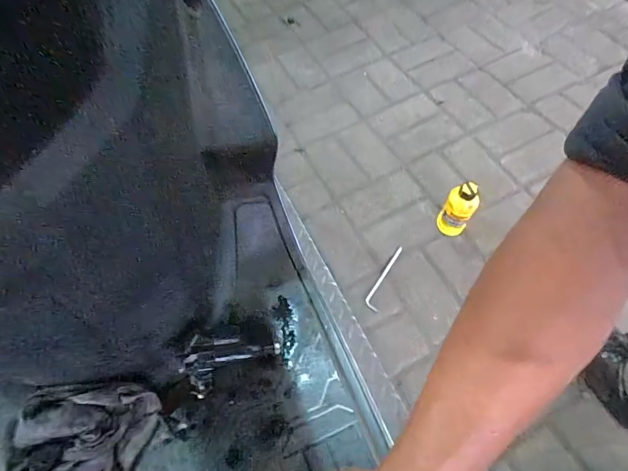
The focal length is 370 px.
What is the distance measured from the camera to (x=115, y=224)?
1.336 feet

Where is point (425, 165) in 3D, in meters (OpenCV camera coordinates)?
(0.301, -0.189, 0.970)

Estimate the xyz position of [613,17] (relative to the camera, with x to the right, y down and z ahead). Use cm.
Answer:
(97.2, -70.6, 113.9)

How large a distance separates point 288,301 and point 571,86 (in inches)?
44.47

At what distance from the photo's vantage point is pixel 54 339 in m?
0.38

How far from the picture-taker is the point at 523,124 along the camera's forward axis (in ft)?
3.30

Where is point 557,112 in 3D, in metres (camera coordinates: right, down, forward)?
(0.692, -0.350, 1.006)

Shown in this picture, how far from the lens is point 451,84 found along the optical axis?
1118 millimetres

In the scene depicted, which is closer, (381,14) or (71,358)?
(71,358)

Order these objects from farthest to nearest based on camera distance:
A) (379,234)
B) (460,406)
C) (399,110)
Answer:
(399,110) > (379,234) > (460,406)

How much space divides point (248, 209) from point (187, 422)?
237 millimetres

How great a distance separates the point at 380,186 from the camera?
0.96 m

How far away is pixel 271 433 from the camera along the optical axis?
0.36 meters

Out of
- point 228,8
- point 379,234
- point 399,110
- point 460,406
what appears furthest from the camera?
point 228,8

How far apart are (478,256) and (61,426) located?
0.80 m

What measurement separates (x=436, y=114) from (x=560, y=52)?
1.601 feet

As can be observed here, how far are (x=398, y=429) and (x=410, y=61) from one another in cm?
106.2

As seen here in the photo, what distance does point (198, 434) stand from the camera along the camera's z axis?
0.36m

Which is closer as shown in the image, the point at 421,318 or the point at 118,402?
the point at 118,402

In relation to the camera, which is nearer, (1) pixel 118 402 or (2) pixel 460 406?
(2) pixel 460 406

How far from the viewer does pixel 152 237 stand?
1.391 feet

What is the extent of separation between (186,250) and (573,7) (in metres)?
1.55

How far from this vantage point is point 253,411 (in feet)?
1.22
